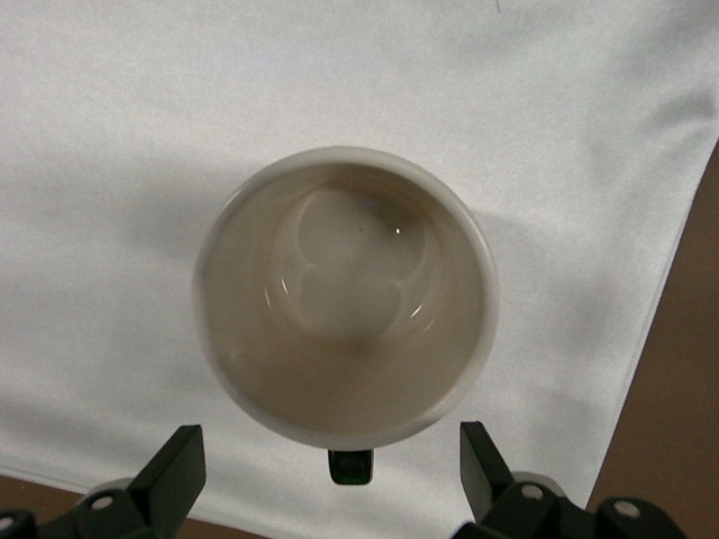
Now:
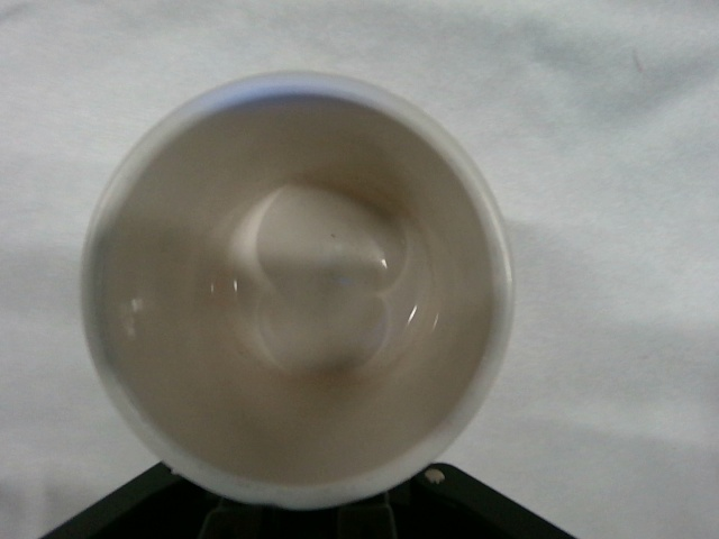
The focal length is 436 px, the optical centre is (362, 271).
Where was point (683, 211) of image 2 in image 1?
[524, 157]
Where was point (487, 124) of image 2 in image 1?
[343, 55]
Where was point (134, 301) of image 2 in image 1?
moved
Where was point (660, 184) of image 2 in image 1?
[505, 129]
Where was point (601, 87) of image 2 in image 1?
[458, 24]
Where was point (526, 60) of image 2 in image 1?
out of view
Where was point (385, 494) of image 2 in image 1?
on the gripper
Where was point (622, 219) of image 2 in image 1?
[466, 160]
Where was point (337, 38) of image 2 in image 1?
out of view
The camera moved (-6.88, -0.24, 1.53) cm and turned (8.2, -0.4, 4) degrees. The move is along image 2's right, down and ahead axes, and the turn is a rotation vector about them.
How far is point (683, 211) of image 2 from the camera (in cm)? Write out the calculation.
In image 1: (524, 157)
Lens distortion: small
Without the rotation = (524, 157) rotated by (-8.2, 0.4, -4) degrees = (517, 211)
Shift in x = 517 - 683 = -166 px
Pixels from centre = 517 - 362 = 155 px
Depth = (focal length * move right - pixels from centre * move ahead) / shift = (436 * (-6.88) - 155 * 1.53) / (-166) = (-2999.68 - 237.15) / (-166) = -3236.83 / (-166) = 19.5 cm
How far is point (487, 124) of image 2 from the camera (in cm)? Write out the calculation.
In image 1: (343, 55)
Lens distortion: small
Without the rotation = (343, 55) rotated by (-8.2, 0.4, -4) degrees = (335, 130)
Shift in x = 335 - 487 = -152 px
Pixels from centre = 335 - 362 = -27 px
Depth = (focal length * move right - pixels from centre * move ahead) / shift = (436 * (-6.88) - (-27) * 1.53) / (-152) = (-2999.68 - (-41.31)) / (-152) = -2958.37 / (-152) = 19.5 cm
